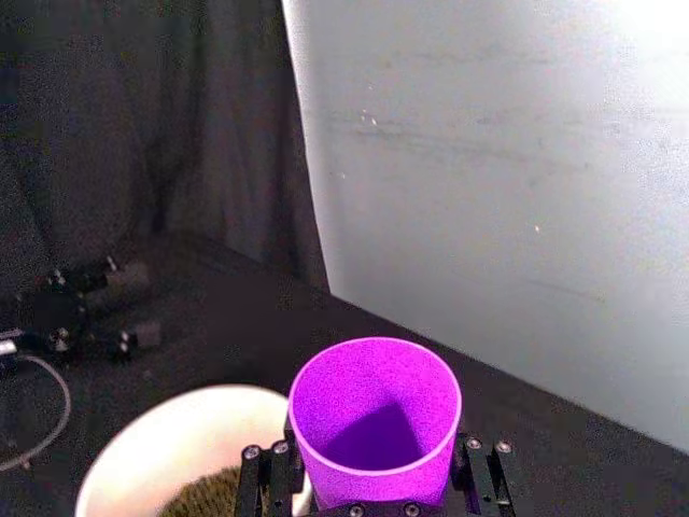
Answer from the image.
Operator: Which is nearer in depth, the point at column 254, row 350 or the point at column 50, row 126?
Robot: the point at column 254, row 350
Operator: Depth comparison between the point at column 465, row 303 and the point at column 281, row 263: which is farther?
Robot: the point at column 281, row 263
Operator: What distance is the point at column 641, row 321 from the camera at, in cm? Roughly is fine. Say it as you would aloud.
Robot: fifty-nine centimetres
